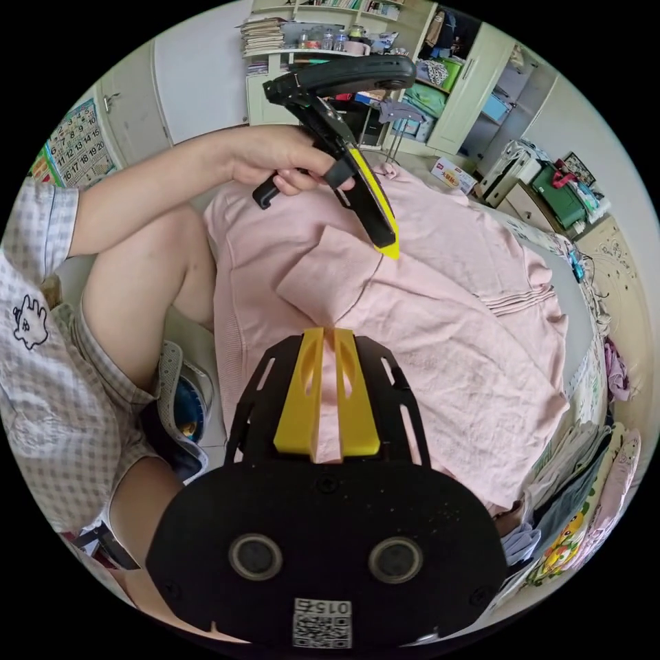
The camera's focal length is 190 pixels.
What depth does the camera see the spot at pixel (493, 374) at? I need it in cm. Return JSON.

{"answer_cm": 23.0}

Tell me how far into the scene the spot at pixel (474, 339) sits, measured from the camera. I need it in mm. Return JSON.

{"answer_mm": 245}

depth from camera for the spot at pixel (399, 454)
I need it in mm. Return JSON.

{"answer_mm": 55}

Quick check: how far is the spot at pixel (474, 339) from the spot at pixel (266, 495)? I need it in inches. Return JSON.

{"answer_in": 12.3}

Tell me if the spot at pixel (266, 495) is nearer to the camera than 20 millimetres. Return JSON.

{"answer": false}

